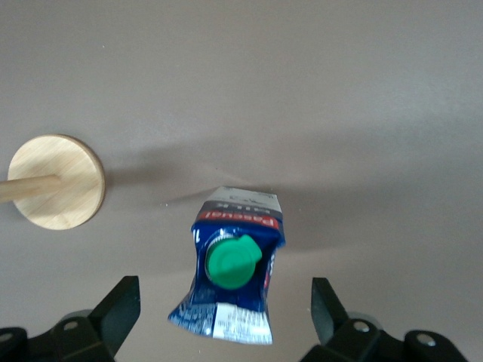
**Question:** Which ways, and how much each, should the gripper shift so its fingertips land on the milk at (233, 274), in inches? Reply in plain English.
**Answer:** 0.2 in to the right, 0.2 in up and 0.6 in forward to get there.

